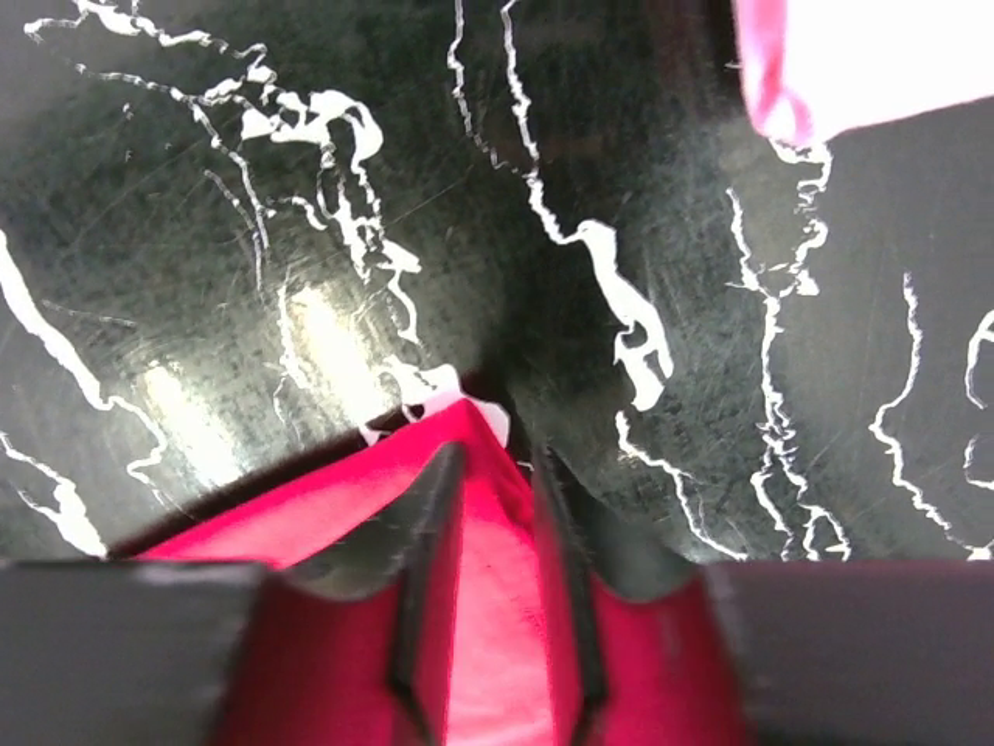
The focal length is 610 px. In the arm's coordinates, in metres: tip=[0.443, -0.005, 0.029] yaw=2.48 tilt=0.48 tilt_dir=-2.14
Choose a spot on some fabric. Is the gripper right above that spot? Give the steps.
Fabric: pixel (830, 66)
Where the gripper would land: (500, 426)
Offset right in the picture ≈ 0.054 m
Offset up in the picture ≈ 0.084 m
Picture right, in the arm's axes = (cos(yaw), sin(yaw)) = (cos(2.48), sin(2.48)) = (-0.789, 0.614)
Picture up, in the arm's axes = (-sin(yaw), cos(yaw)) = (-0.614, -0.789)
Move = offset right × picture right + offset up × picture up = 0.054 × (-0.789, 0.614) + 0.084 × (-0.614, -0.789) = (-0.094, -0.033) m
New position = tip + move = (0.443, -0.005) + (-0.094, -0.033) = (0.349, -0.038) m
Distance to move = √((-0.094)² + (-0.033)²) = 0.100 m
Lined up (within 0.02 m)? 0.100 ≥ 0.02, so no
